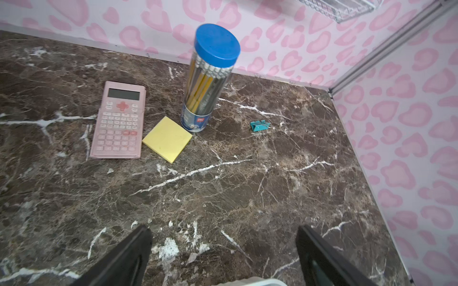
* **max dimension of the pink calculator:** 0.161 metres
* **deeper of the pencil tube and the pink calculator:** The pink calculator
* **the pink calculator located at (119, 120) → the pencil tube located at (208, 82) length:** 0.204 metres
